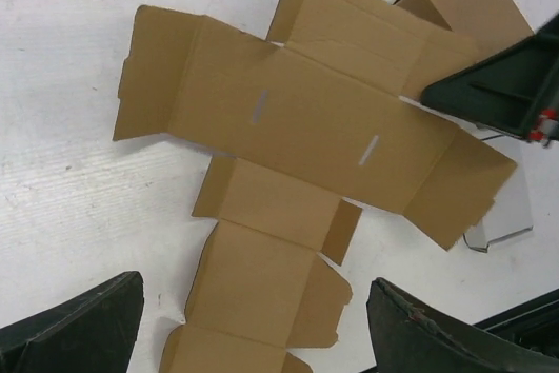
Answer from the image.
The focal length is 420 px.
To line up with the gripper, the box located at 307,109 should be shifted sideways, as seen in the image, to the left.
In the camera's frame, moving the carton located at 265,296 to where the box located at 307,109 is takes 1in right, 6in up and 2in back.
